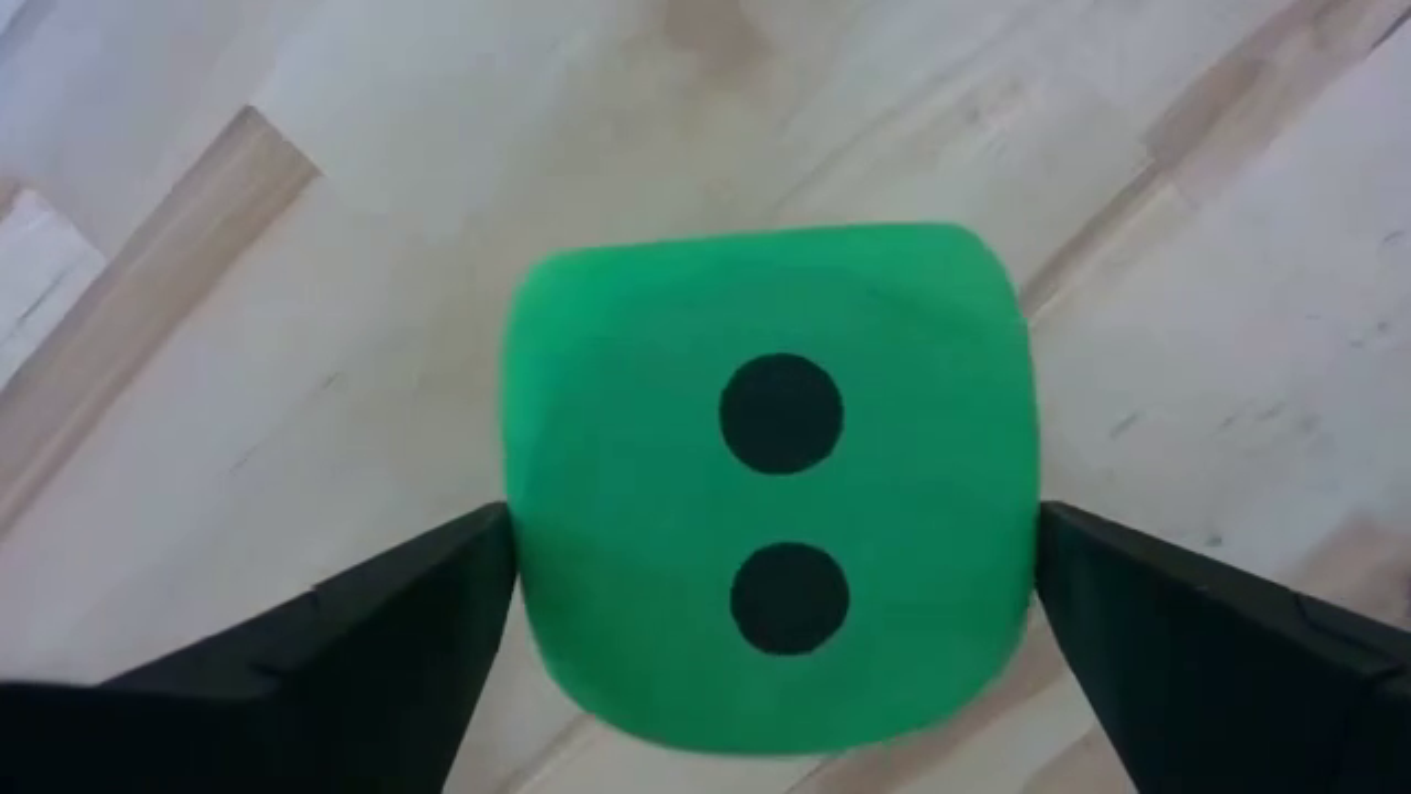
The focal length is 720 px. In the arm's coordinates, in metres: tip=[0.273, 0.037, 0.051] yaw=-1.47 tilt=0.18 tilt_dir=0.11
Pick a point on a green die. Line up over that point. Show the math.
Green die: pixel (772, 422)
Going straight down, the gripper lands at: (777, 527)
Gap right in the picture ≈ -0.002 m
Gap up in the picture ≈ 0.018 m
Picture right, in the arm's axes = (cos(yaw), sin(yaw)) = (cos(-1.47), sin(-1.47)) = (0.101, -0.995)
Picture up, in the arm's axes = (-sin(yaw), cos(yaw)) = (0.995, 0.101)
Move = gap right · picture right + gap up · picture up = -0.002 · (0.101, -0.995) + 0.018 · (0.995, 0.101) = (0.018, 0.004) m
Goal = tip + move = (0.273, 0.037) + (0.018, 0.004) = (0.291, 0.041) m
Length of the move = √(0.018² + 0.004²) = 0.018 m
Lined up before moving (within 0.02 m)? 0.018 < 0.02, so yes
